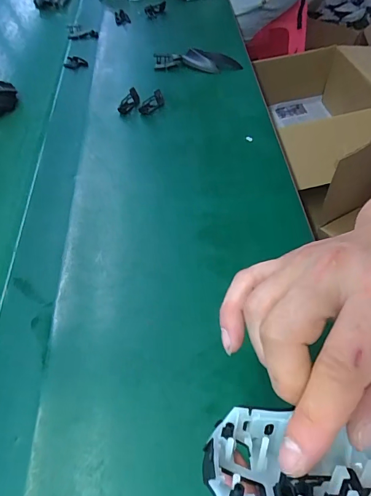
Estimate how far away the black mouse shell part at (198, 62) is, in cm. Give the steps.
Edge pixels: (154, 58), (240, 63)
True span: about 13.3 cm
Span in the image = sqrt((240 - 154)^2 + (63 - 58)^2) = 86 px
Focal length: about 360 px
Depth = focal length * true span / span in the image = 360 * 13.3 / 86 = 55.7 cm
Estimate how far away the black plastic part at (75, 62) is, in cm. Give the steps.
Edge pixels: (66, 61), (88, 66)
True span: about 3.6 cm
Span in the image = sqrt((88 - 66)^2 + (66 - 61)^2) = 23 px
Depth = focal length * true span / span in the image = 360 * 3.6 / 23 = 56.3 cm
